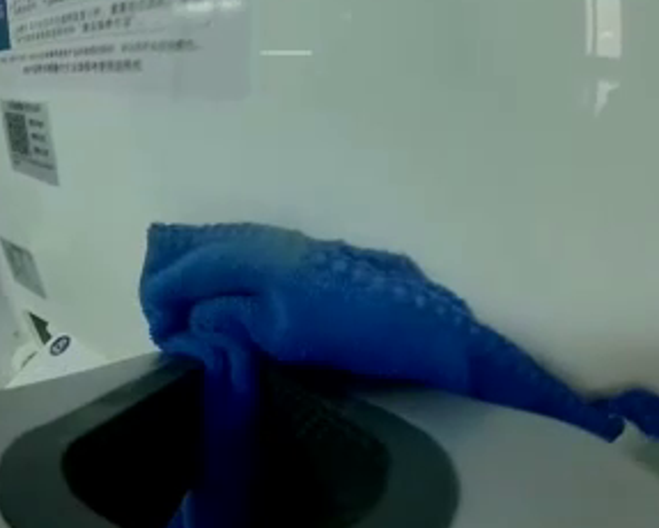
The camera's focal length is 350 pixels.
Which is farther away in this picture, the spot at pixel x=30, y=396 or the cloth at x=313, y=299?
That's the cloth at x=313, y=299.

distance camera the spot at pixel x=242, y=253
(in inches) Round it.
Around 4 in.

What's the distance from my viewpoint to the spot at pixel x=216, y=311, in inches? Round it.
I'd say 4 in.

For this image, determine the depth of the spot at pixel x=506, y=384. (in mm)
Its depth is about 111 mm.

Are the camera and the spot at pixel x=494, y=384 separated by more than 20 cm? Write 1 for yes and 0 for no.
0

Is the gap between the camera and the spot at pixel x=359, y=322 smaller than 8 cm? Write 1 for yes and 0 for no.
0

